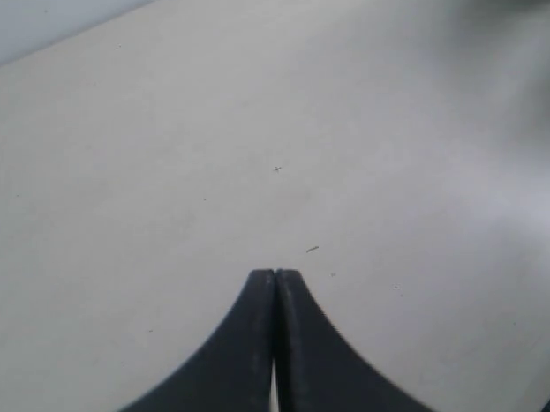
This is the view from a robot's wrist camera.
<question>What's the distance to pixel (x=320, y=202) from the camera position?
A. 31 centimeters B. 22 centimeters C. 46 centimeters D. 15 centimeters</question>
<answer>C</answer>
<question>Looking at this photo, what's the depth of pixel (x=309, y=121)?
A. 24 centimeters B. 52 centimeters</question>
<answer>B</answer>
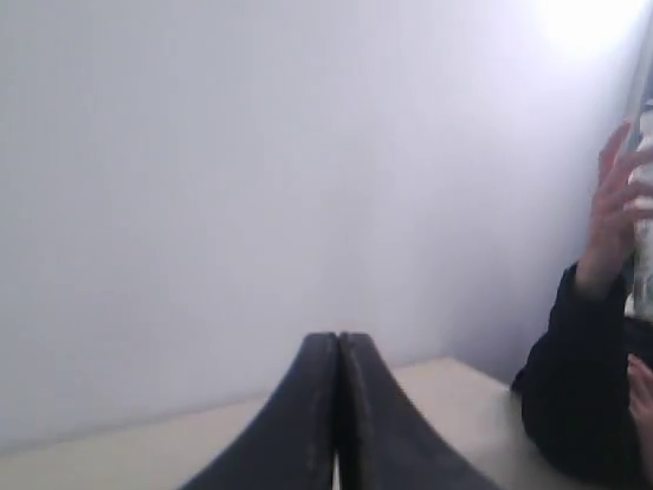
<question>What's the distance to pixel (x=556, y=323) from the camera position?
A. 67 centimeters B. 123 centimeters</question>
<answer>A</answer>
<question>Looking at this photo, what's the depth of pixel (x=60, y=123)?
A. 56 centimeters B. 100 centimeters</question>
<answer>A</answer>
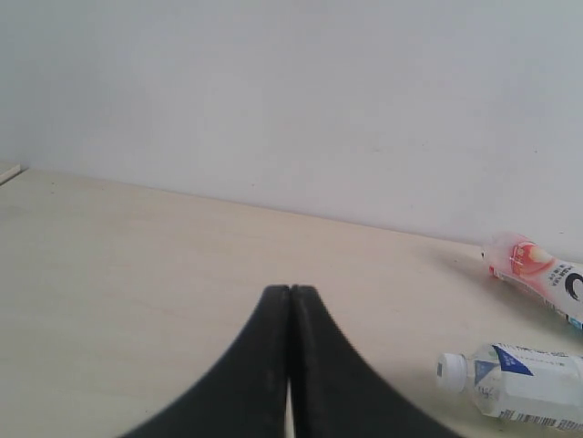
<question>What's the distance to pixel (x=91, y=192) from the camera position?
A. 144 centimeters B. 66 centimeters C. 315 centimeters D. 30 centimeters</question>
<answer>B</answer>
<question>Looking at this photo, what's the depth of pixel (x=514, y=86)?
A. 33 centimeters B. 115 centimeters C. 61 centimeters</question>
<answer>C</answer>
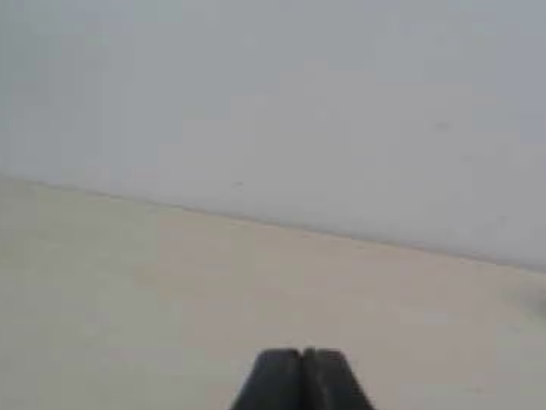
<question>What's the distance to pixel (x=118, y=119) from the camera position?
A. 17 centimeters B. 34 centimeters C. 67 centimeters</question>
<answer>C</answer>
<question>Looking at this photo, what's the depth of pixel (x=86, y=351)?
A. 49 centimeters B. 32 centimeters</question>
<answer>A</answer>
